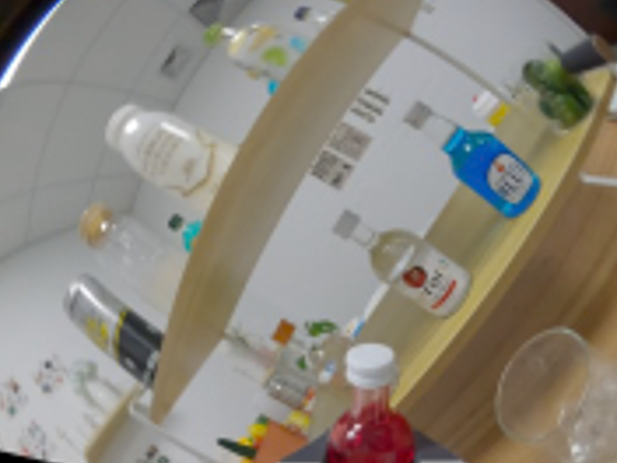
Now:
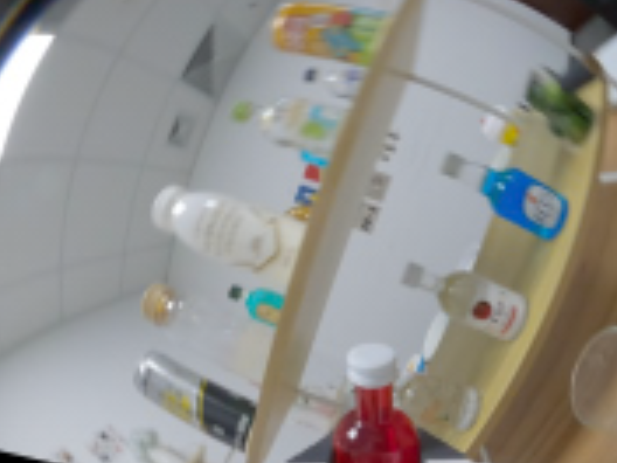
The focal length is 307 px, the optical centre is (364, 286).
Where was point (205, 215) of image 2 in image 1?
[149, 134]
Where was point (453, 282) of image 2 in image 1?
[391, 240]
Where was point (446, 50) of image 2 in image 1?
[459, 31]
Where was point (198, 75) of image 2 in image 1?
[205, 11]
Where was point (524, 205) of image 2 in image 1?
[489, 172]
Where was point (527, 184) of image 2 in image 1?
[499, 152]
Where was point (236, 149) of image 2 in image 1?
[224, 86]
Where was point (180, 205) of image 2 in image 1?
[133, 123]
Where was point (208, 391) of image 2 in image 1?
[127, 320]
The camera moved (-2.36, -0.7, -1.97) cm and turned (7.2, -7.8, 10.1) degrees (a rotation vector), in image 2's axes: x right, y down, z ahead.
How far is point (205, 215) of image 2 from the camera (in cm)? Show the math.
Match in image 1: (149, 134)
Lens distortion: too large to triangulate
Depth by eye ≈ 20.6 cm
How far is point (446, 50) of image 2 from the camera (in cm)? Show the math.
Match in image 1: (459, 31)
Lens distortion: too large to triangulate
Depth by eye ≈ 167.2 cm
